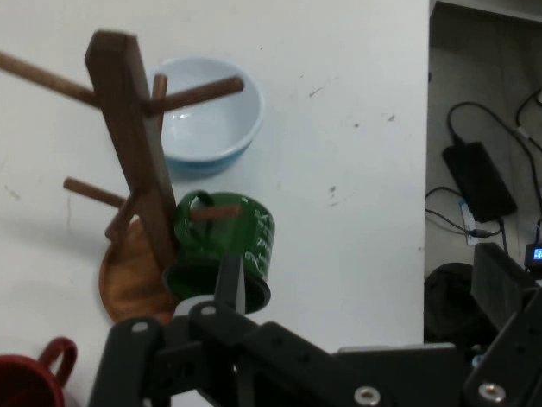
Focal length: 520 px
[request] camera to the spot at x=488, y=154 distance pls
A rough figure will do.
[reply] Roughly 133 centimetres from the viewpoint.
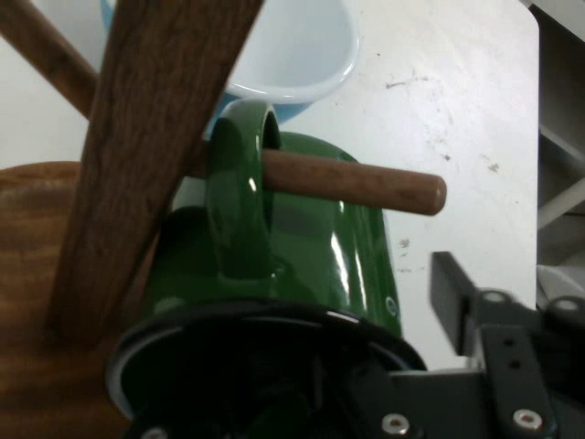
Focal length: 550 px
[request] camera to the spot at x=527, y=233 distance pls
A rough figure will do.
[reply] Roughly 42 centimetres from the viewpoint.
